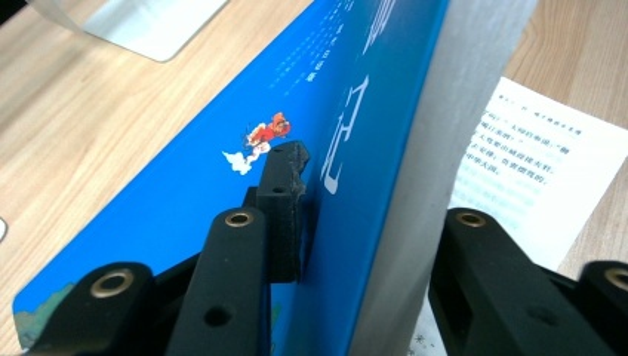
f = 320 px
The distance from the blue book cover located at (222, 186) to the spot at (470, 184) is 12.1 centimeters.
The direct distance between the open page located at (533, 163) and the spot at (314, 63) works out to 11.9 centimeters.
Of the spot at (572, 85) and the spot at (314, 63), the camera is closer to the spot at (314, 63).
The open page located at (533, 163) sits 15.9 centimeters from the camera.
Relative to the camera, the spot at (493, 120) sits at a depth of 17.5 centimeters.
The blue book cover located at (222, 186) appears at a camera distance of 14.9 centimeters.
